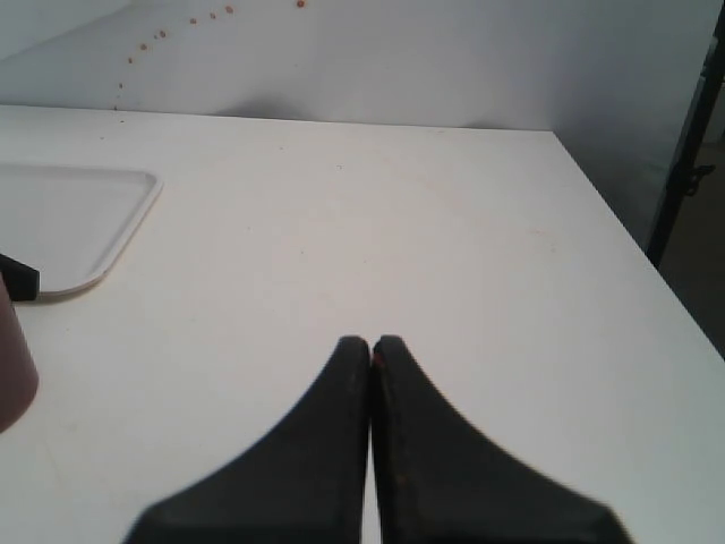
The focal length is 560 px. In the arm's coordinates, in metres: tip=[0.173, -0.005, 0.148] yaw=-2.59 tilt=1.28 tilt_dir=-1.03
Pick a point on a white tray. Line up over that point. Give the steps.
White tray: pixel (69, 218)
Going straight down, the gripper lands: below the image
Gap right in the image ≈ -0.238 m
Gap up in the image ≈ 0.324 m
Image right, in the arm's axes = (cos(yaw), sin(yaw)) = (cos(-2.59), sin(-2.59)) = (-0.852, -0.524)
Image up, in the arm's axes = (-sin(yaw), cos(yaw)) = (0.524, -0.852)
Move = gap right × image right + gap up × image up = -0.238 × (-0.852, -0.524) + 0.324 × (0.524, -0.852) = (0.373, -0.151) m
Target = tip + move = (0.173, -0.005) + (0.373, -0.151) = (0.546, -0.156) m
Length of the move = √(0.373² + (-0.151)²) = 0.402 m
Lined up before the move (within 0.02 m)? 0.402 ≥ 0.02, so no
